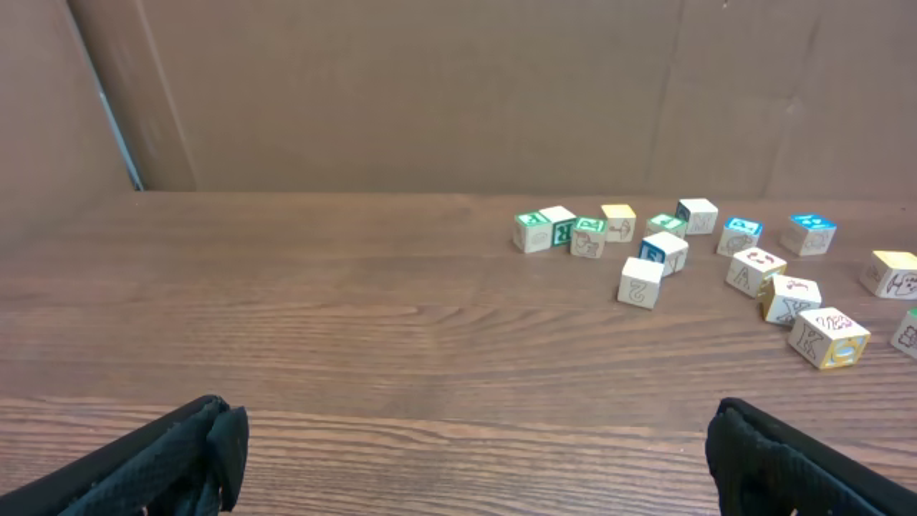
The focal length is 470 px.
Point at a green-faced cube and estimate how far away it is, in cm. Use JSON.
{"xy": [588, 244], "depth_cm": 46.2}
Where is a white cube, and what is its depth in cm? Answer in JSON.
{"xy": [641, 274], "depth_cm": 38.4}
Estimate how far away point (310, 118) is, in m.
0.609
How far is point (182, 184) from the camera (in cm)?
69.3
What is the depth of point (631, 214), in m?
0.481
